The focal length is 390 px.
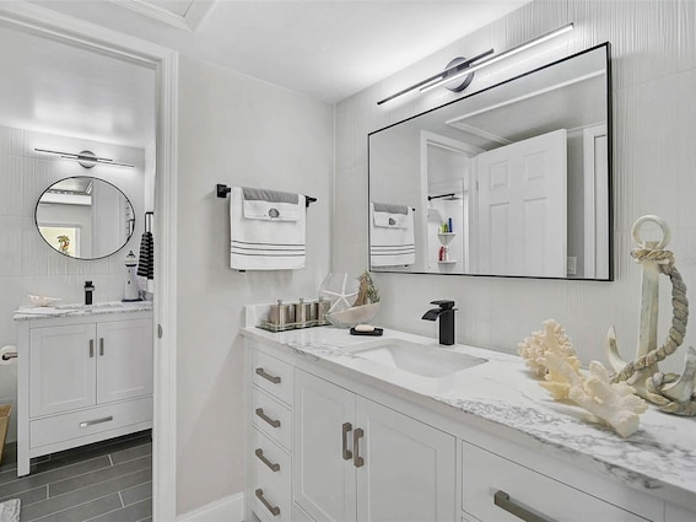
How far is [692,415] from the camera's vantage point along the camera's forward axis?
2.88 ft

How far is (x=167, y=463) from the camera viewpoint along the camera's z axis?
1.69 metres

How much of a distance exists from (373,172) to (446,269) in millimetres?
657

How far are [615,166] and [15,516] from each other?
298cm

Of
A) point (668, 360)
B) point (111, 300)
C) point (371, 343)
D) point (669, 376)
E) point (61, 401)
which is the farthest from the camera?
point (111, 300)

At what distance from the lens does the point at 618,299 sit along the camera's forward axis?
3.94ft

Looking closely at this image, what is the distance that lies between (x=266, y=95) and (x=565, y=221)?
4.98 feet

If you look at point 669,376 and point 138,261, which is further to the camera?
point 138,261

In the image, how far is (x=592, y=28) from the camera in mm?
1256

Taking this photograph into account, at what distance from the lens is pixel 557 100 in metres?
1.32

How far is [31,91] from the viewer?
7.17 ft

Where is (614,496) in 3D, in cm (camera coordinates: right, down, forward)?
(47, 42, 72)

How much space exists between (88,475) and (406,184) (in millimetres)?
2500

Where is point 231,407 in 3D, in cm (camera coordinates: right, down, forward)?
(-57, 71, 188)

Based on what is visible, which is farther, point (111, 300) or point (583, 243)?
point (111, 300)

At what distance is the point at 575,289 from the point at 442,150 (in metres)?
0.76

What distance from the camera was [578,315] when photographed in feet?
4.22

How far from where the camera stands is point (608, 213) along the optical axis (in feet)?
3.97

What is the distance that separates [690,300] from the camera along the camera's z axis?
3.52ft

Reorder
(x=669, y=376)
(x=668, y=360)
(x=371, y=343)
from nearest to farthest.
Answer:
(x=669, y=376)
(x=668, y=360)
(x=371, y=343)

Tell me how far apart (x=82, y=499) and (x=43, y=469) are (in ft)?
1.71

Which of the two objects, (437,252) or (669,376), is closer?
(669,376)

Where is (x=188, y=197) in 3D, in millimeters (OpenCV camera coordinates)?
(-728, -291, 1755)
